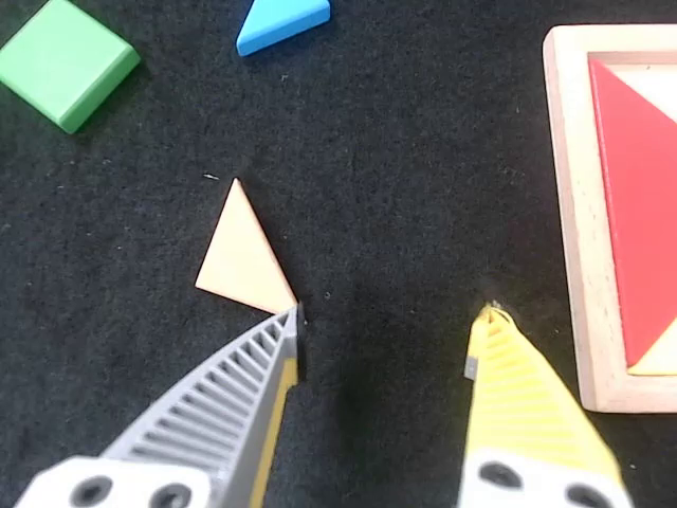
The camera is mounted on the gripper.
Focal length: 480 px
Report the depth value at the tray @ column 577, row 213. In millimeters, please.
144 millimeters.
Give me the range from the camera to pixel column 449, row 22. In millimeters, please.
164 millimeters.
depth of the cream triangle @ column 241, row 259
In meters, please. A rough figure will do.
0.14 meters.
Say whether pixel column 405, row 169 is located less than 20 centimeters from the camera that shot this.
Yes.
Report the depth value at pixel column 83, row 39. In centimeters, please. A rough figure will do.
16 centimeters.
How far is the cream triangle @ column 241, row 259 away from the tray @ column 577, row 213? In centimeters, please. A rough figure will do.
10 centimeters.
